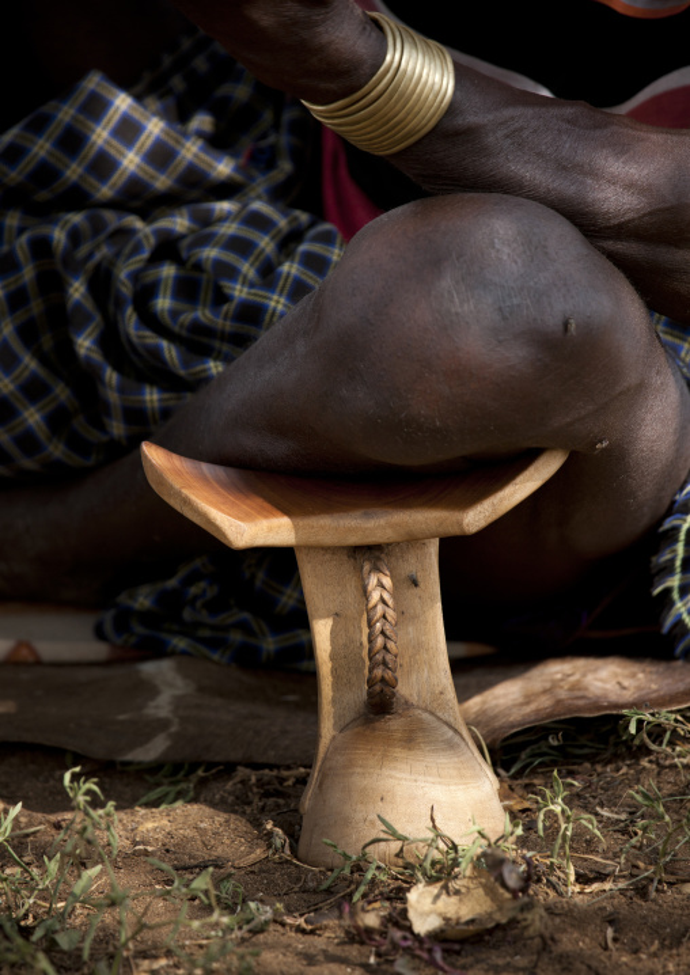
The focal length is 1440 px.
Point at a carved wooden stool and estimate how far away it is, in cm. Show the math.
Location: (371, 632)
Edges: (326, 481), (424, 835)
Size in pixels = √((424 − 326)² + (835 − 481)²) = 367 px
True size ≈ 16.0 cm
Depth = focal length × true size ÷ size in pixels = 1440 × 16.0 ÷ 367 = 62.8 cm
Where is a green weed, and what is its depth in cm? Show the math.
Location: (563, 824)
Edges: (554, 769), (569, 895)
Size in pixels = √((569 − 554)² + (895 − 769)²) = 127 px
True size ≈ 5.6 cm
Depth = focal length × true size ÷ size in pixels = 1440 × 5.6 ÷ 127 = 63.5 cm
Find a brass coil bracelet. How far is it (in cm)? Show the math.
Location: (394, 94)
Edges: (349, 141), (442, 45)
Size in pixels = √((442 − 349)² + (141 − 45)²) = 134 px
True size ≈ 5.6 cm
Depth = focal length × true size ÷ size in pixels = 1440 × 5.6 ÷ 134 = 60.2 cm
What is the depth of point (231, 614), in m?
0.84
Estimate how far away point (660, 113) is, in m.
0.76
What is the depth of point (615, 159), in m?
0.63
